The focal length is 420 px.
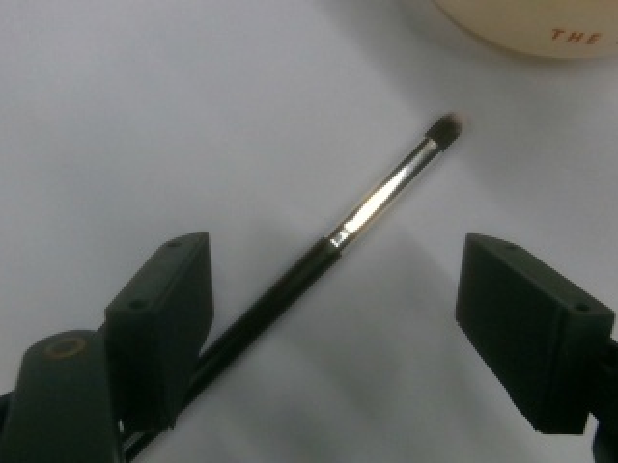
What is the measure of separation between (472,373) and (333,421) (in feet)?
0.141

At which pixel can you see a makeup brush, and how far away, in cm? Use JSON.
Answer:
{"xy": [342, 232], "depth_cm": 12.4}

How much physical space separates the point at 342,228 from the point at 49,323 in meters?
0.089

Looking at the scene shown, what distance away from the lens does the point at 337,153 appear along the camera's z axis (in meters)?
0.126

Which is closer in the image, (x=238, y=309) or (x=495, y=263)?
(x=495, y=263)

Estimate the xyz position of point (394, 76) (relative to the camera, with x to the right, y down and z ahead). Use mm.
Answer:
(26, -47, 129)

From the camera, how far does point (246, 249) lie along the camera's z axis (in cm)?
12.3

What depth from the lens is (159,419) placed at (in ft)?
0.222

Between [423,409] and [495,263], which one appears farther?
[423,409]

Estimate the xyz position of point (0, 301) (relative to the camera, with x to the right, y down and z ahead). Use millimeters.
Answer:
(-89, 20, 118)

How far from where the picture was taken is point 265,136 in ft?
0.411

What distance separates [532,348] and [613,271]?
77 mm

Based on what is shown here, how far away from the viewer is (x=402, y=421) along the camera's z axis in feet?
0.399

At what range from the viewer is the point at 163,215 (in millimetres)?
122

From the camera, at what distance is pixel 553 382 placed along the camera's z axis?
6.9 cm

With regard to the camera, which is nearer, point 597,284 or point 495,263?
point 495,263

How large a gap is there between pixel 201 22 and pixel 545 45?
0.099 meters

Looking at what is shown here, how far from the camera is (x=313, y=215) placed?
125mm
